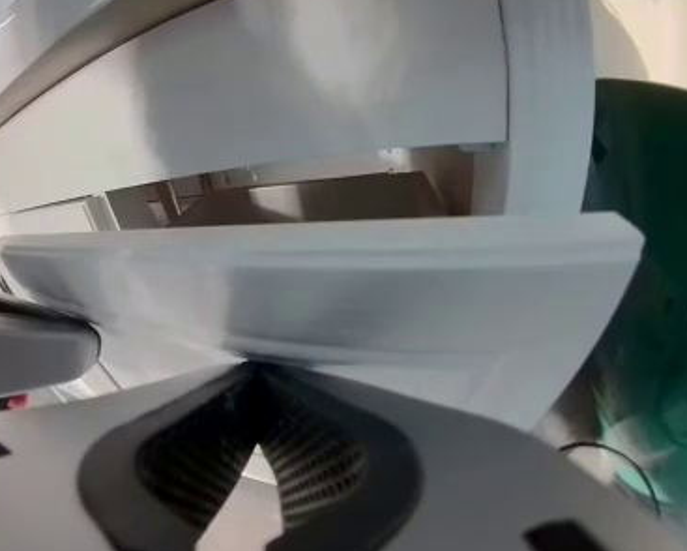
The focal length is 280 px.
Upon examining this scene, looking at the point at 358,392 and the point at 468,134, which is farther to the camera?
the point at 468,134

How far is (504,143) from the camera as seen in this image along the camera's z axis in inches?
4.74

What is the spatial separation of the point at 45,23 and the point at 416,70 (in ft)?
0.588

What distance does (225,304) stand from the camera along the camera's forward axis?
0.094 metres

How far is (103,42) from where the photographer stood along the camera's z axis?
0.078 m

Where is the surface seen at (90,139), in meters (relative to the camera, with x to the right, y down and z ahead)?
(-0.161, -0.085, 0.122)

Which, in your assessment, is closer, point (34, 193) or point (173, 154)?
point (173, 154)

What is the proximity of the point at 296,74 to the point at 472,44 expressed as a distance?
0.076 meters

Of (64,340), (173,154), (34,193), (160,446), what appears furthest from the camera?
(34,193)

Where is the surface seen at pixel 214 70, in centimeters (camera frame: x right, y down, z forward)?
(-5.7, -9.6, 10.1)

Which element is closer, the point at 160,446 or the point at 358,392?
the point at 160,446

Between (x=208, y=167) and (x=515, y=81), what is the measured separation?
15.4 centimetres

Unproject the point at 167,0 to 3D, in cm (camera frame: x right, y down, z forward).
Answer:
(-6.8, -11.4, 6.9)

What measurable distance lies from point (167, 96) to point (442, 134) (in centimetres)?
13.8

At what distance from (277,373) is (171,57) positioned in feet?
0.504

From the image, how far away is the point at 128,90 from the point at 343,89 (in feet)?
0.393

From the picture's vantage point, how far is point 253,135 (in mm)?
121

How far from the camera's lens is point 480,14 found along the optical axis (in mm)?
84

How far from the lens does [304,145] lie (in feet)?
0.404

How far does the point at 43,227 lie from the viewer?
0.577ft

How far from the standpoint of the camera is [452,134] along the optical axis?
0.380 feet

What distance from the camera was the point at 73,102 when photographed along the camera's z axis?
0.346ft

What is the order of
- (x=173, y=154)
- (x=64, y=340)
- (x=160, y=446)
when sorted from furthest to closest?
(x=173, y=154) → (x=64, y=340) → (x=160, y=446)
